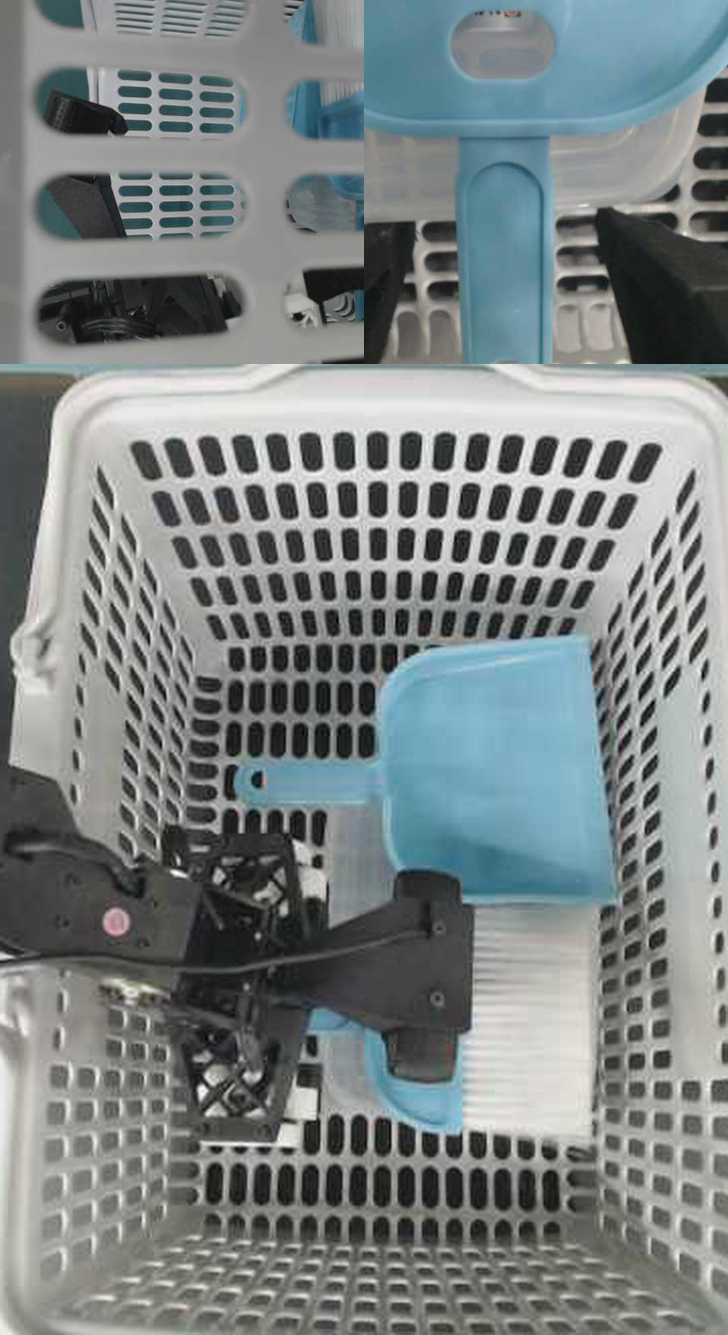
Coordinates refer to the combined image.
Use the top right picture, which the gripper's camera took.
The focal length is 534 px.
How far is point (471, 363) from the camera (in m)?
0.150
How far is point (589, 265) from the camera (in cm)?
23.7
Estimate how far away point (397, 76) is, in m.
0.128
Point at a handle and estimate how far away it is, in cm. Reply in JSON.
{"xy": [505, 285], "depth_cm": 14.3}
